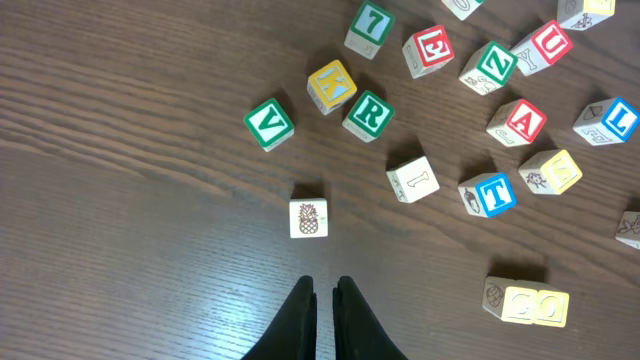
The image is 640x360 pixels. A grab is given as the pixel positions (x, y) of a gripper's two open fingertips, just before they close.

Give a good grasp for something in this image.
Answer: [[304, 108], [353, 76]]

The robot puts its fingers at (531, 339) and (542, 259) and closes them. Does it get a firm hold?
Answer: Yes

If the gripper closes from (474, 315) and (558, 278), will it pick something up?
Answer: Yes

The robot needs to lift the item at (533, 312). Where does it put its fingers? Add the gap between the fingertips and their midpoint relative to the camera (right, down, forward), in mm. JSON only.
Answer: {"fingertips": [[514, 325], [521, 268]], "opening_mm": 53, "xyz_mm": [182, 108, 300]}

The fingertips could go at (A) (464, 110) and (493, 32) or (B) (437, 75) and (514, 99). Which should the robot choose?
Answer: A

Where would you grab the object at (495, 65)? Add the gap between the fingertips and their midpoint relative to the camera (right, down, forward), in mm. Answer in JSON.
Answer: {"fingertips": [[458, 56], [504, 87]], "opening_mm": 53, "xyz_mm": [148, -100, 298]}

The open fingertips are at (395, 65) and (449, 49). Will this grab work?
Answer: Yes

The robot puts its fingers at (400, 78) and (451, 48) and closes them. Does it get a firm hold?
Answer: Yes

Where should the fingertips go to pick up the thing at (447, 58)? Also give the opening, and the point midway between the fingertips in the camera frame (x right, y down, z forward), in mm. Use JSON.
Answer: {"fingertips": [[393, 82], [460, 53]], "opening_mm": 69, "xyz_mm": [96, -102, 294]}

